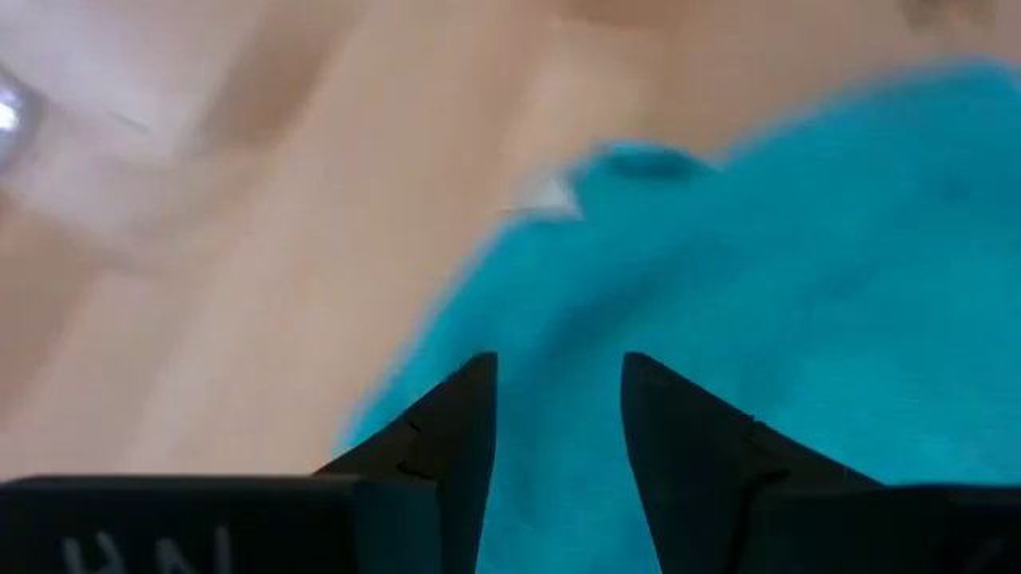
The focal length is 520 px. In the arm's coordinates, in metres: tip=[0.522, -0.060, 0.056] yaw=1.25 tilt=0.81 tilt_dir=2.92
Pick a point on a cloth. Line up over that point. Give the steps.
Cloth: pixel (803, 268)
Spot straight below the gripper: (567, 432)
Gap right in the picture ≈ 0.078 m
Gap up in the picture ≈ 0.049 m
Picture right, in the arm's axes = (cos(yaw), sin(yaw)) = (cos(1.25), sin(1.25)) = (0.315, 0.949)
Picture up, in the arm's axes = (-sin(yaw), cos(yaw)) = (-0.949, 0.315)
Move = gap right × picture right + gap up × picture up = 0.078 × (0.315, 0.949) + 0.049 × (-0.949, 0.315) = (-0.022, 0.089) m
New position = tip + move = (0.522, -0.060) + (-0.022, 0.089) = (0.500, 0.029) m
Distance to move = √((-0.022)² + 0.089²) = 0.092 m
Already lined up (within 0.02 m)? 0.092 ≥ 0.02, so no
